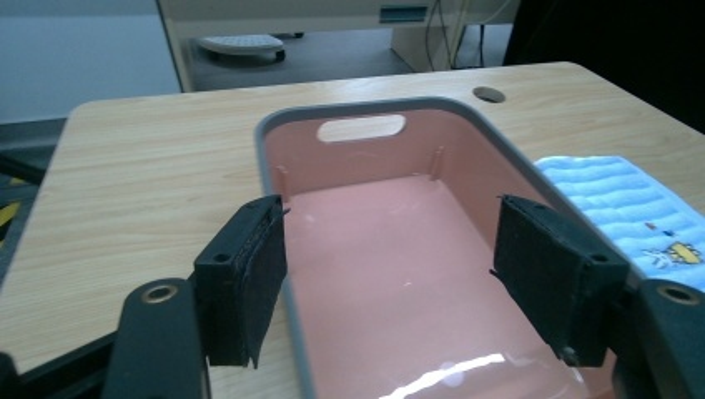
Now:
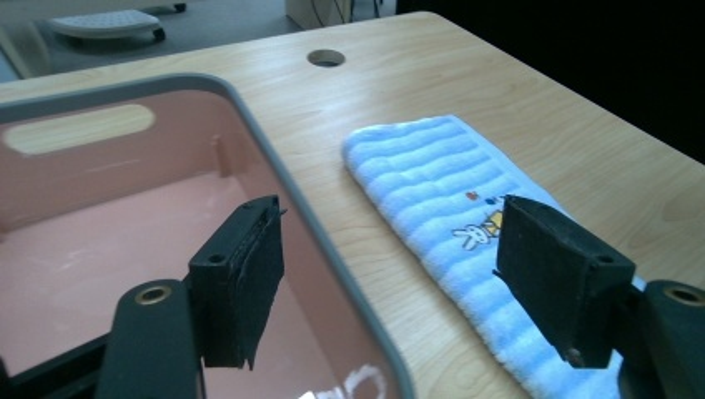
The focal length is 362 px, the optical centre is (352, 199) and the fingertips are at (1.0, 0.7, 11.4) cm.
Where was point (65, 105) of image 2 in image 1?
[362, 110]
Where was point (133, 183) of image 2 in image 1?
[368, 174]
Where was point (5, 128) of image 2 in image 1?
[324, 121]
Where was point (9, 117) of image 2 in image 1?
[330, 113]
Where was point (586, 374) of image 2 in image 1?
out of view
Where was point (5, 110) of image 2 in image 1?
[331, 109]
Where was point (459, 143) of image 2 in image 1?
[631, 181]
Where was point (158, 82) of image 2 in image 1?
[421, 101]
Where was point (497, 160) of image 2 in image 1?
[671, 200]
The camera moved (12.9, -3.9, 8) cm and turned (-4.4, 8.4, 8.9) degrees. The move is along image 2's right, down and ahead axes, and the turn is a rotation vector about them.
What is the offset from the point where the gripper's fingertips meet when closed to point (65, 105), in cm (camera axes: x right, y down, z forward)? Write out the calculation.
Same point in image 1: (362, 110)
Lens distortion: small
Corrected for the turn = (362, 110) rotated by (4.4, -8.4, -8.9) degrees = (292, 83)
Disparity in x = 292 - 65 = 227 px
Pixels from centre = 292 - 352 = -60 px
Depth = (focal length · move right - pixels from centre · move ahead) / disparity = (362 · 12.9 - (-60) · 8) / 227 = (4669.8 - (-480)) / 227 = 5149.8 / 227 = 22.7 cm
Right of the camera ≈ -18.2 cm
Down from the camera ≈ -6.0 cm
Offset = (right, down, depth) - fingertips = (-18.2, -6.0, 22.7) - (1.0, 0.7, 11.4) = (-19.2, -6.7, 11.3) cm
If I closed now, would that point be between the fingertips? no
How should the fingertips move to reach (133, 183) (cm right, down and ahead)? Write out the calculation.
Same point in image 1: (368, 174)
Lens distortion: small
Corrected for the turn = (368, 174) rotated by (4.4, -8.4, -8.9) degrees = (309, 148)
Disparity in x = 309 - 133 = 176 px
Pixels from centre = 309 - 352 = -43 px
Depth = (focal length · move right - pixels from centre · move ahead) / disparity = (362 · 12.9 - (-43) · 8) / 176 = (4669.8 - (-344)) / 176 = 5013.8 / 176 = 28.5 cm
Right of the camera ≈ -17.4 cm
Down from the camera ≈ -1.3 cm
Offset = (right, down, depth) - fingertips = (-17.4, -1.3, 28.5) - (1.0, 0.7, 11.4) = (-18.4, -2.0, 17.1) cm
If I closed now, would that point be between the fingertips? no
